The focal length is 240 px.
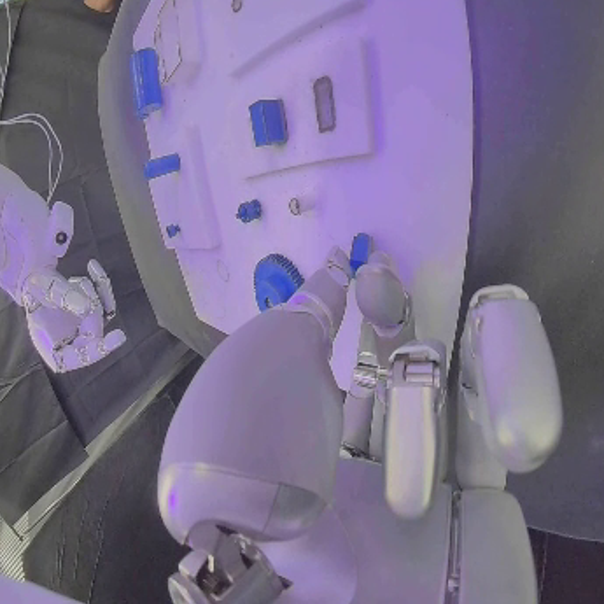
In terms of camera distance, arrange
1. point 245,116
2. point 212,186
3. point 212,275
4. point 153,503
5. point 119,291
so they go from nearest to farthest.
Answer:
point 245,116, point 212,186, point 212,275, point 153,503, point 119,291

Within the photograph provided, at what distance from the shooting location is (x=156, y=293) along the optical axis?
57.7 centimetres

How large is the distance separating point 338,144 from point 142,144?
374mm

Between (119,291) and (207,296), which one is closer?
(207,296)

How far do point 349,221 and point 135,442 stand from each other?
120.1 cm

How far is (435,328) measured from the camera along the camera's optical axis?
0.141 metres

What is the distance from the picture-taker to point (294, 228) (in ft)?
0.600

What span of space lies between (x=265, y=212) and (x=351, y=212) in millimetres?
81

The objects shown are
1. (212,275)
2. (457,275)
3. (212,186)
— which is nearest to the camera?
(457,275)

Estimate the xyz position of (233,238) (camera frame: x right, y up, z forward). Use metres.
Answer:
(-0.071, 0.052, 0.240)

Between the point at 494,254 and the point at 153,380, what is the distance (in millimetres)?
1505

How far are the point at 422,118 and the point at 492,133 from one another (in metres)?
0.036

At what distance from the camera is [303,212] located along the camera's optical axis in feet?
0.560

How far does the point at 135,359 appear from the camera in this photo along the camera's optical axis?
111.7cm

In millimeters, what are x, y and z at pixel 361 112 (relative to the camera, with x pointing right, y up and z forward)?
(29, 80, 108)

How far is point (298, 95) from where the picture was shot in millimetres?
125

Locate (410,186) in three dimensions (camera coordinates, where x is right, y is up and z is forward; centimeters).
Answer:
(5.7, 5.1, 11.4)

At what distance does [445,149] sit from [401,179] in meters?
0.027

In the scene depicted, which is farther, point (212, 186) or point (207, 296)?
point (207, 296)

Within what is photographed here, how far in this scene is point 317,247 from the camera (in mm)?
177

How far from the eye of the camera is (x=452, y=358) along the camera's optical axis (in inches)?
5.53

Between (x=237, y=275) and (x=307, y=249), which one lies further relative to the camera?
(x=237, y=275)

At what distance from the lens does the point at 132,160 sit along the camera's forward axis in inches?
14.76
